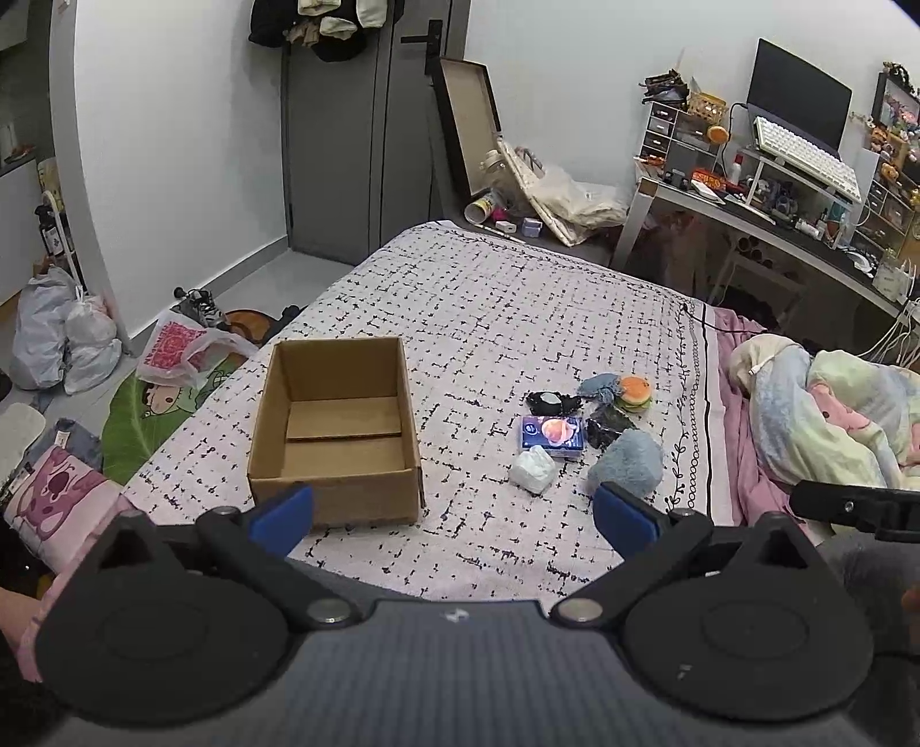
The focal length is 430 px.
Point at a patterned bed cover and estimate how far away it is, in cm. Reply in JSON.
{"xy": [496, 320], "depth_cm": 69.9}
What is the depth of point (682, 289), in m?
1.14
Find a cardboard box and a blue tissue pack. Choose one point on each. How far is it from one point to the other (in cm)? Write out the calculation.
Cardboard box: pixel (333, 424), depth ~ 50.9 cm
Blue tissue pack: pixel (560, 436), depth ~ 48.2 cm
Difference across the image ~ 27.1 cm
Depth difference = 50.9 - 48.2 = 2.7 cm
Distance = sqrt(difference across the image**2 + depth difference**2) = sqrt(27.1**2 + 2.7**2) = 27.2 cm
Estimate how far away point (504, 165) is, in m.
1.07
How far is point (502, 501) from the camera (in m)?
0.45
